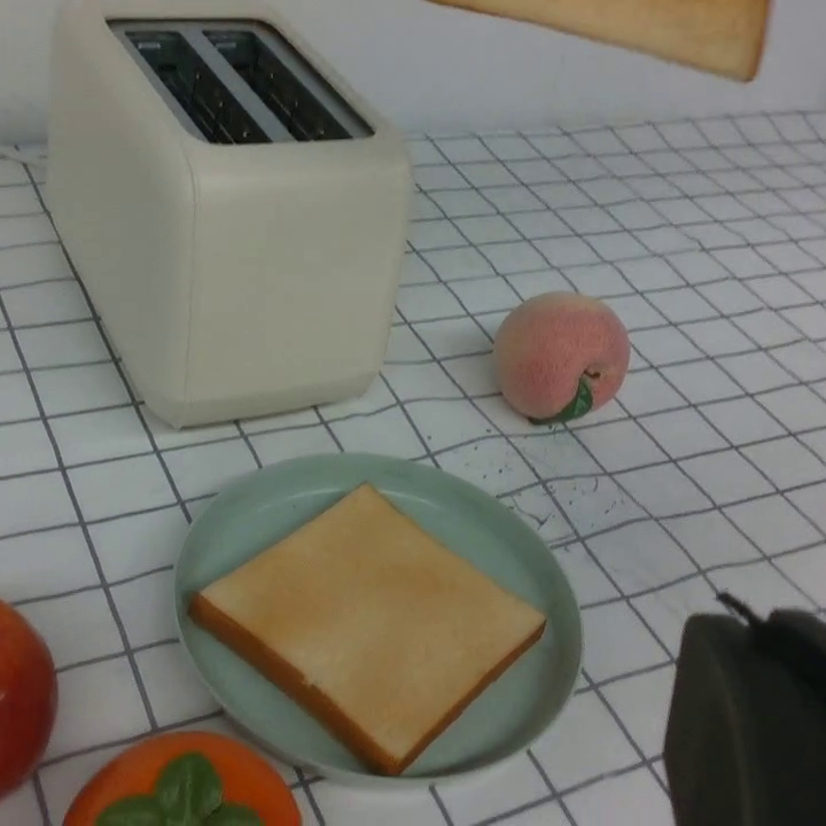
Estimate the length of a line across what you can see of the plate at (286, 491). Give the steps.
Real size ≈ 18.2 cm
Opposite edges: (177, 620), (578, 620)
Size in the image = 578 − 177 = 401 px
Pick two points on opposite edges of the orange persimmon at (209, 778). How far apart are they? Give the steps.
Real size ≈ 6.3 cm
Opposite edges: (92, 778), (281, 778)
Size in the image = 281 − 92 = 189 px
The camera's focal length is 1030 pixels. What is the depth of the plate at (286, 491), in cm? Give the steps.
Depth = focal length × real size ÷ size in the image = 1030 × 18.2 ÷ 401 = 46.7 cm
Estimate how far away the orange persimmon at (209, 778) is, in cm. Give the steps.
Depth = focal length × real size ÷ size in the image = 1030 × 6.3 ÷ 189 = 34.3 cm
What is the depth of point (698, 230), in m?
0.864
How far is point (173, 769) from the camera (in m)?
0.342
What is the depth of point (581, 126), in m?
0.979
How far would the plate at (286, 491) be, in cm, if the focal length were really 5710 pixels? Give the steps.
Depth = focal length × real size ÷ size in the image = 5710 × 18.2 ÷ 401 = 259.2 cm
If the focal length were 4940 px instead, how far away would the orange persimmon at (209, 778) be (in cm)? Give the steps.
Depth = focal length × real size ÷ size in the image = 4940 × 6.3 ÷ 189 = 164.7 cm
